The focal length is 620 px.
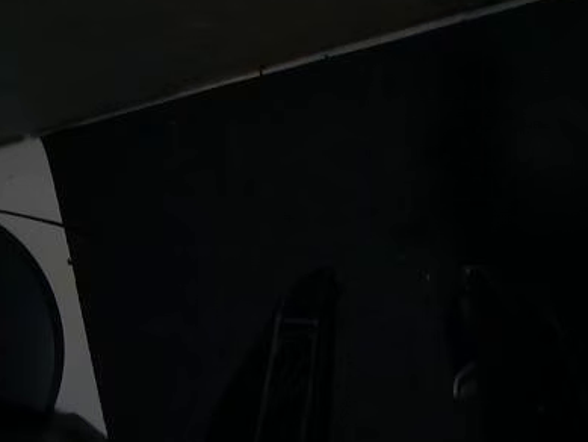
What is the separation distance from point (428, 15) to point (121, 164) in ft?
1.009

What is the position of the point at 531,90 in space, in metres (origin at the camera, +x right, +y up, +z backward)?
(0.224, 0.124, -0.558)

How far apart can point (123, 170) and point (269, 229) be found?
0.477 ft

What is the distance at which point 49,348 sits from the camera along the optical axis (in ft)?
1.899

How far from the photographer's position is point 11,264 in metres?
0.594

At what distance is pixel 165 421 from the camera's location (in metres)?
0.551

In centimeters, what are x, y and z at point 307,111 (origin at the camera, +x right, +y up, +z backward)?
(1.3, 10.2, -56.9)

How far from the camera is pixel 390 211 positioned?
1.823 feet

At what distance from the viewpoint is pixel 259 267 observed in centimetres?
55.5

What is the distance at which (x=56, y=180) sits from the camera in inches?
23.26

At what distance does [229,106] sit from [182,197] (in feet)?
0.299

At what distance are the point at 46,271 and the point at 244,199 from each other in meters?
0.200

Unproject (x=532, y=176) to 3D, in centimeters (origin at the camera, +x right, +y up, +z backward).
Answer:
(22.4, 4.2, -55.5)

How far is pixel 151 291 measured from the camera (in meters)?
0.565

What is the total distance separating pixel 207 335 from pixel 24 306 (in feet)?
0.573

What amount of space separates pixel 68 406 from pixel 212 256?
19.0 cm

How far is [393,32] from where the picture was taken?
563 mm

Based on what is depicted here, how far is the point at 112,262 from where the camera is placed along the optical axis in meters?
0.575
